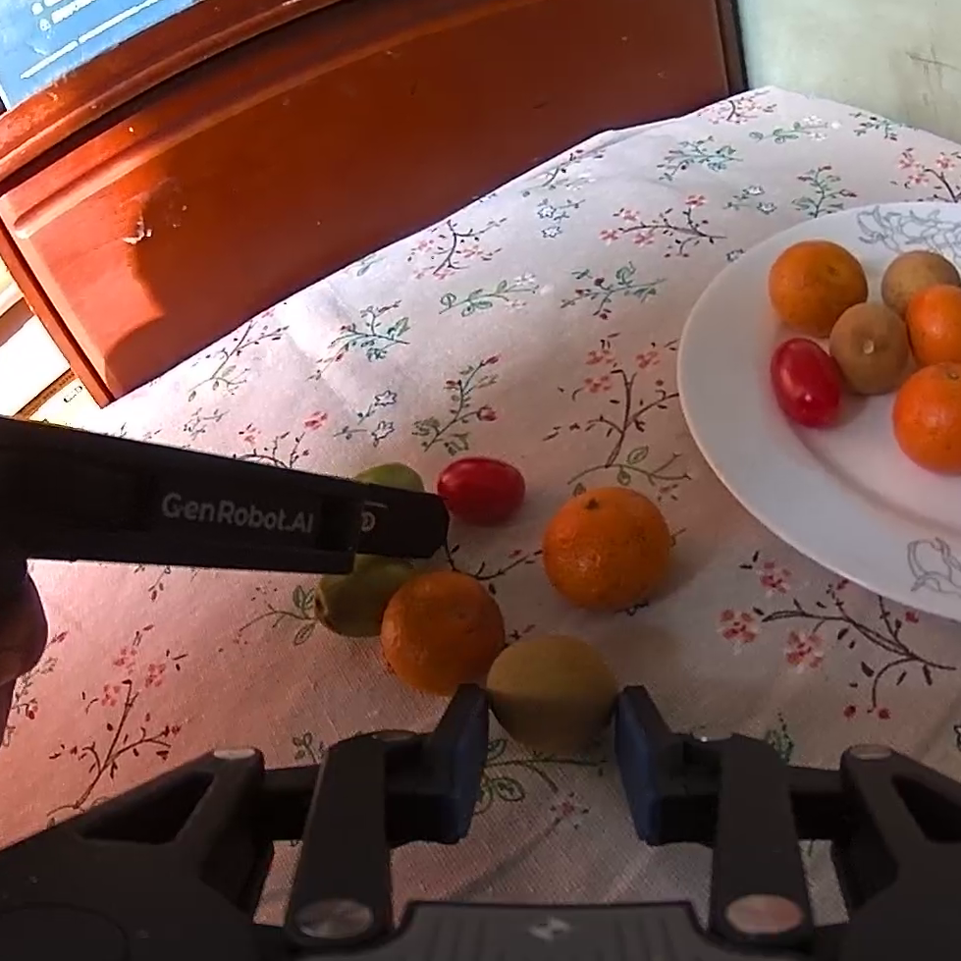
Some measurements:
Query: Which direction, left or right, would you tug the brown kiwi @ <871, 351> to get it nearer the middle of the image? Format: JSON
Result: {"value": "left"}
Query: After rotating this photo by 360 degrees, is the red tomato @ <484, 489> to the left or right of the brown kiwi? Format: JSON
Result: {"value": "left"}
